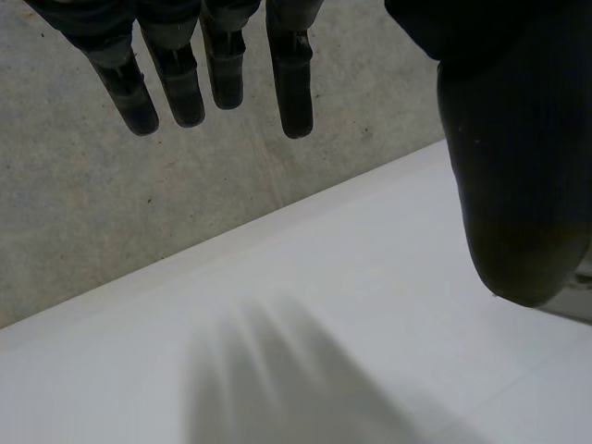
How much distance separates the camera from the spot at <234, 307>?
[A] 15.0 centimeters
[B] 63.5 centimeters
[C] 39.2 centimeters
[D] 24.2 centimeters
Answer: C
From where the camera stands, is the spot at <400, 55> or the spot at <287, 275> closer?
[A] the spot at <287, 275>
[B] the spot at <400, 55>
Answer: A
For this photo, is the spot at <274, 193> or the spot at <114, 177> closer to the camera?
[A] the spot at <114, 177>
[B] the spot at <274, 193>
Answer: A
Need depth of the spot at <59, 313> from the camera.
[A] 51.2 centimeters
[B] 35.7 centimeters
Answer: A
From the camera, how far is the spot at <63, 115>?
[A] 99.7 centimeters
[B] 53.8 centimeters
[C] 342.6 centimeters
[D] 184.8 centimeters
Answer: B
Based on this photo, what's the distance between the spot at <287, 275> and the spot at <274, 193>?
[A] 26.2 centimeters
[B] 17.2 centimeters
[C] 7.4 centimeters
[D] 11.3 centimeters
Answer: A
